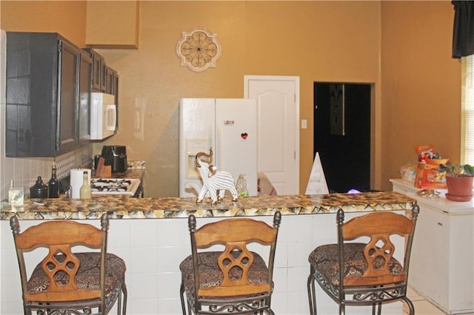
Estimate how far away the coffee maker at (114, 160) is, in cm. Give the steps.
Endpoints: (114, 145), (114, 173)
Physical size ≈ 32.5 cm
Size in the image = 173 - 145 = 28 px
Focal length ≈ 440 px
Depth = focal length · physical size / size in the image = 440 · 32.5 / 28 = 510.7 cm
